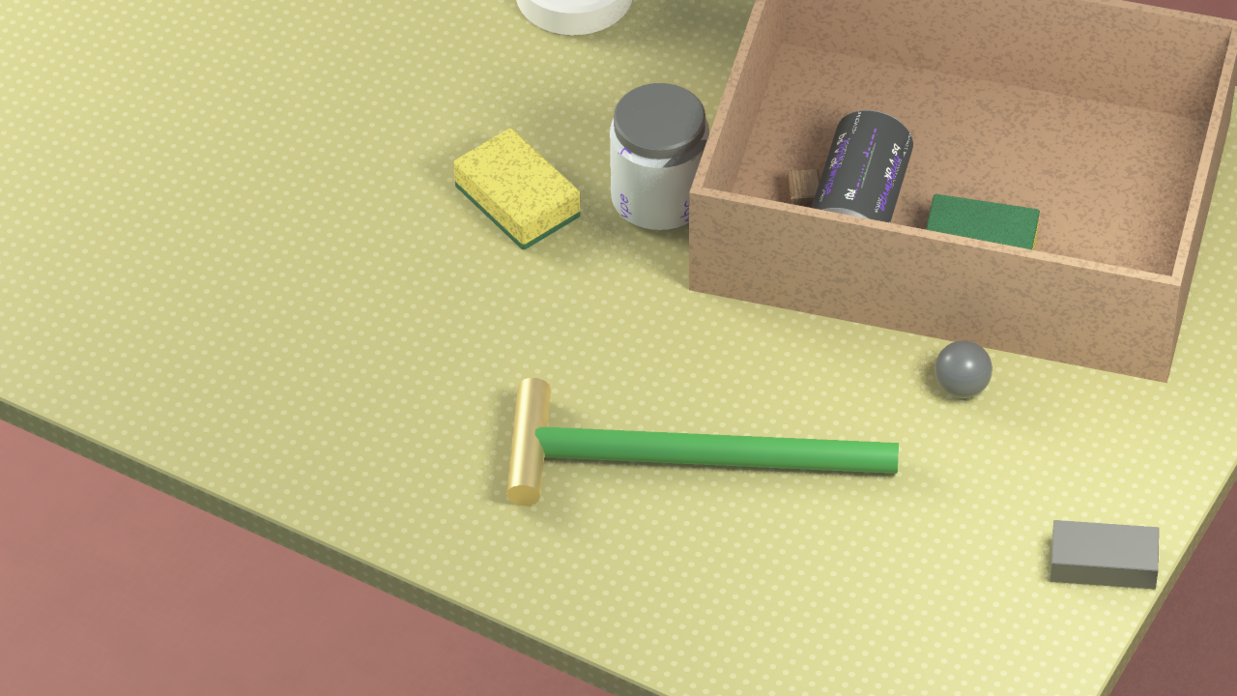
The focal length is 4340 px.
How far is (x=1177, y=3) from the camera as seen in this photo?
5073mm

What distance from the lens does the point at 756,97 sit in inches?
145.10

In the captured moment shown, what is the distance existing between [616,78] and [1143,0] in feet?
4.847

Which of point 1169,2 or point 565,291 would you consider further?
point 1169,2

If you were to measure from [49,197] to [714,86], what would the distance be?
22.67 inches

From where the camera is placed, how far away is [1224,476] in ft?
11.342

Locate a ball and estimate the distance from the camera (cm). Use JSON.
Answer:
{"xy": [963, 369], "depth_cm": 347.7}

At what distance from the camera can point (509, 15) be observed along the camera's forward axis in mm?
3795

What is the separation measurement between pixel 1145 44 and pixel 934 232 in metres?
0.312

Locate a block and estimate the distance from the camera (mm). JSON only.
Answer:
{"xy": [1105, 554], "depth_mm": 3377}

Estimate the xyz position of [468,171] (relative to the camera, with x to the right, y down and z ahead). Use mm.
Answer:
(-126, -148, 3633)

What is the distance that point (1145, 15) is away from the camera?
3626 millimetres

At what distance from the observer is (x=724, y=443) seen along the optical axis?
3.451m

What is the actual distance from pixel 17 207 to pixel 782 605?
0.761m

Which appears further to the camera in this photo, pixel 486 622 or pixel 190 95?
pixel 190 95

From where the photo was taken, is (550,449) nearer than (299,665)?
Yes

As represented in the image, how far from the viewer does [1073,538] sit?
11.112 feet

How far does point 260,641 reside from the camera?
4493 mm

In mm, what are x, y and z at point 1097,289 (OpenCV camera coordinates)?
(381, -47, 3456)
